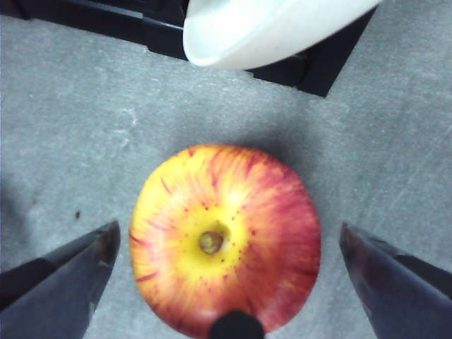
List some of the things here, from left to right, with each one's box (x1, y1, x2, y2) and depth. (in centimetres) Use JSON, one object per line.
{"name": "red and yellow apple", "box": [129, 145, 321, 338], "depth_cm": 10.3}
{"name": "white plastic object", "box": [183, 0, 381, 69], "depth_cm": 7.7}

